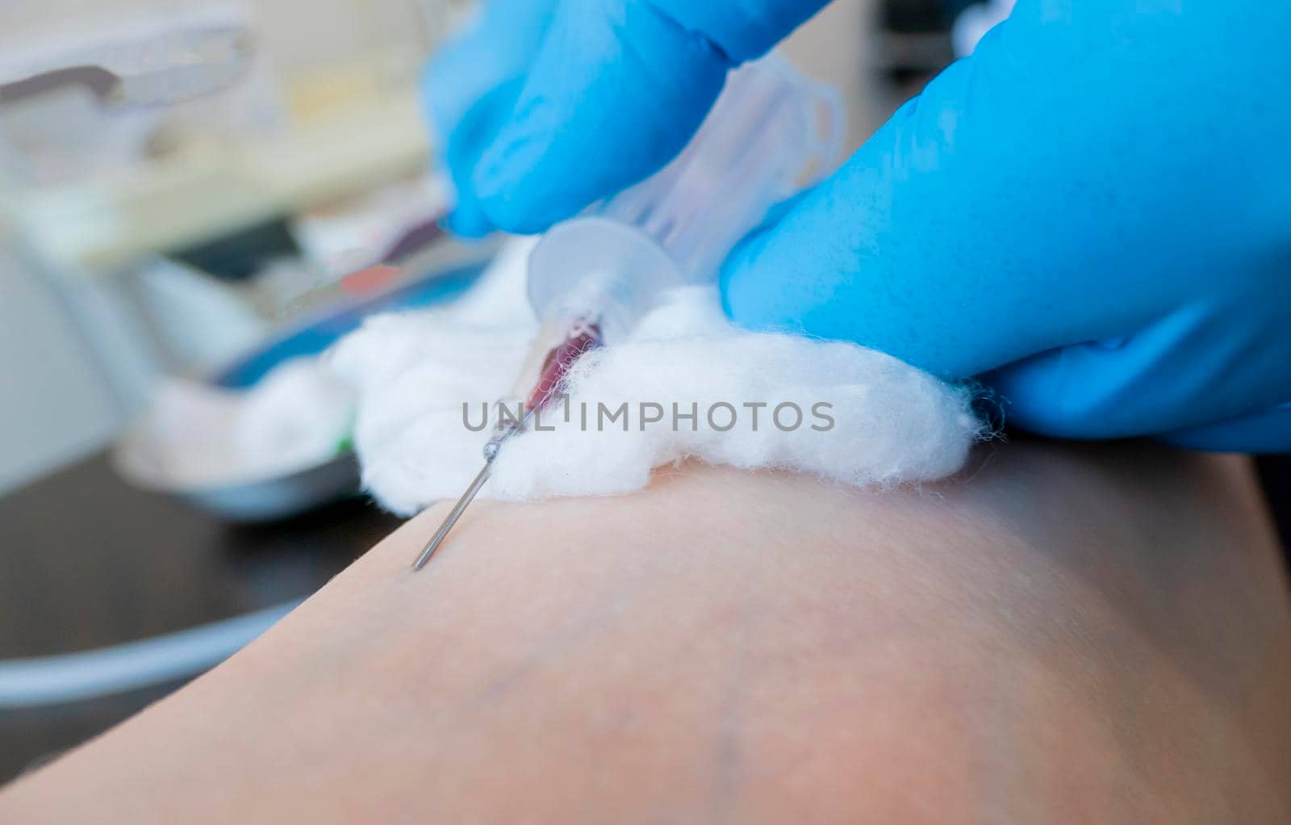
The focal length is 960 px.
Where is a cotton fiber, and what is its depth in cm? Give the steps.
Position in the image: (636, 406)
Edges: (336, 370), (981, 426)
Span in pixels = sqrt((981 - 336)^2 + (426 - 370)^2) = 647 px
True span ≈ 8.8 cm
Distance from the camera = focal length * true span / span in pixels = 960 * 8.8 / 647 = 13.1 cm
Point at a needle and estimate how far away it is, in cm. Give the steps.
Position in the image: (513, 428)
Edges: (415, 570), (593, 322)
Span in pixels = sqrt((593 - 415)^2 + (570 - 322)^2) = 305 px
True span ≈ 4.4 cm
Distance from the camera = focal length * true span / span in pixels = 960 * 4.4 / 305 = 13.8 cm
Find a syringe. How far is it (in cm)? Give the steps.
Position in the image: (665, 232)
Edges: (413, 568), (812, 84)
Span in pixels = sqrt((812 - 413)^2 + (568 - 84)^2) = 627 px
True span ≈ 11.1 cm
Distance from the camera = focal length * true span / span in pixels = 960 * 11.1 / 627 = 17.0 cm
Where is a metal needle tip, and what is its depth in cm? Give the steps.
Position in the image: (455, 514)
Edges: (415, 570), (496, 452)
Span in pixels = sqrt((496 - 415)^2 + (570 - 452)^2) = 143 px
True span ≈ 1.9 cm
Distance from the camera = focal length * true span / span in pixels = 960 * 1.9 / 143 = 12.8 cm
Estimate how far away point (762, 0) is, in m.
0.145
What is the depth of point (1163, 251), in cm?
11.4
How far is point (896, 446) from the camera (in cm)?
12.8
